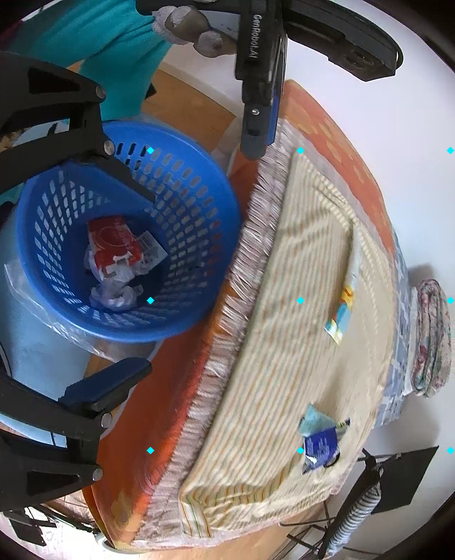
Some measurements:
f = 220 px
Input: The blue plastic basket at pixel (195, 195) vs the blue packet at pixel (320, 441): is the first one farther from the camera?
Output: yes
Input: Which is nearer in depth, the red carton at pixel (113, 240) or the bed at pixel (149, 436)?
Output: bed
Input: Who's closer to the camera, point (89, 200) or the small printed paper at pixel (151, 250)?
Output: point (89, 200)
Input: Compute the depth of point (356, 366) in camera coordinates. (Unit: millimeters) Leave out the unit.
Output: 271
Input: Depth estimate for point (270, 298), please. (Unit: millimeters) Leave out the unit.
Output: 187
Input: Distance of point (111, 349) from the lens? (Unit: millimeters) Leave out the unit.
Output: 377
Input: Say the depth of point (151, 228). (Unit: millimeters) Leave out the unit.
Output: 426
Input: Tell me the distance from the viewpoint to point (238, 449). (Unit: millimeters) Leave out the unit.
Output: 154
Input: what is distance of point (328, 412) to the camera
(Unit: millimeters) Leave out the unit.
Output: 224
